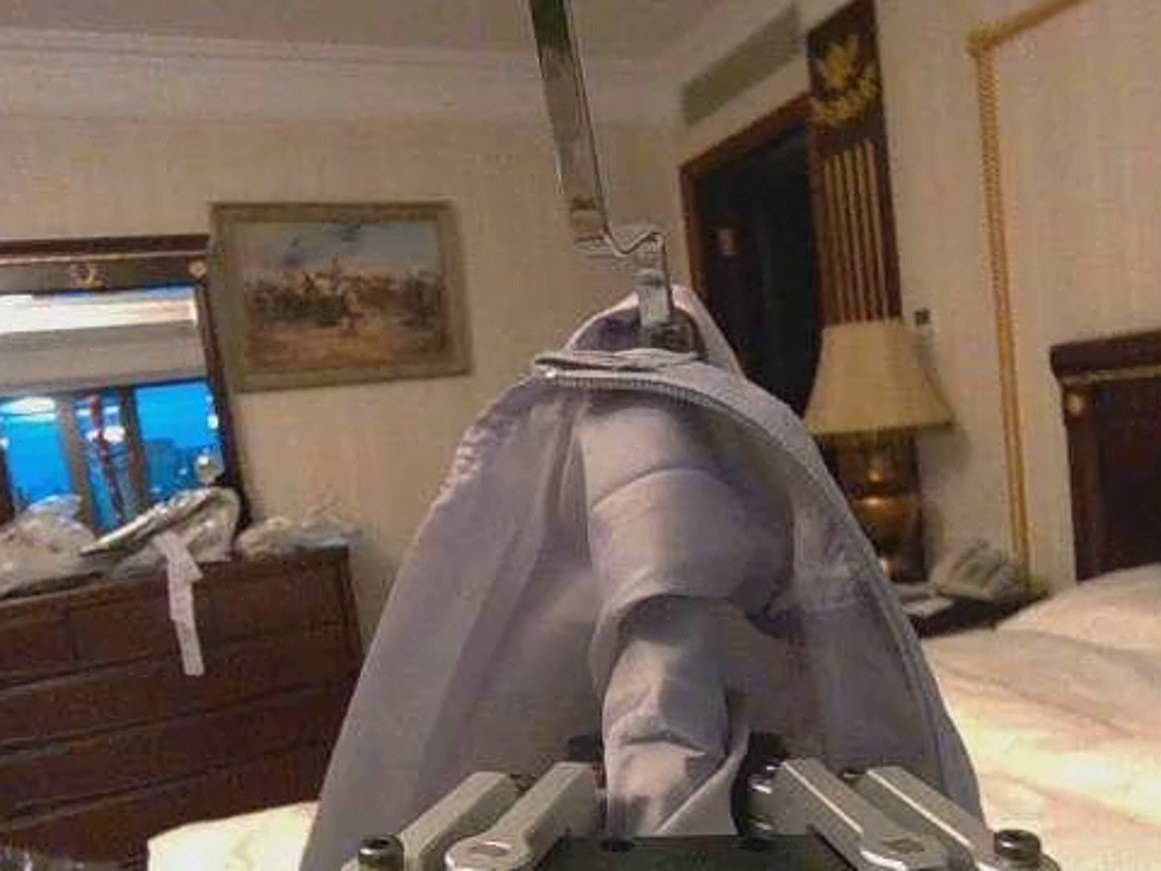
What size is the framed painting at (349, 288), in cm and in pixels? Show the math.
Physical size ≈ 84.2 cm
Edges: (217, 299), (460, 279)
Size in pixels = √((460 - 217)² + (299 - 279)²) = 244 px
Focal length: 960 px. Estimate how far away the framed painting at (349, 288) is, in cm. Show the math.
Distance = focal length · physical size / size in pixels = 960 · 84.2 / 244 = 331.3 cm
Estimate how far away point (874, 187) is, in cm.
283.6
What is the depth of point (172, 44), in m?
3.057
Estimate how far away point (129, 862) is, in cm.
266.3
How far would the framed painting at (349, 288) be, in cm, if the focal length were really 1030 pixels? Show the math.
Distance = focal length · physical size / size in pixels = 1030 · 84.2 / 244 = 355.4 cm
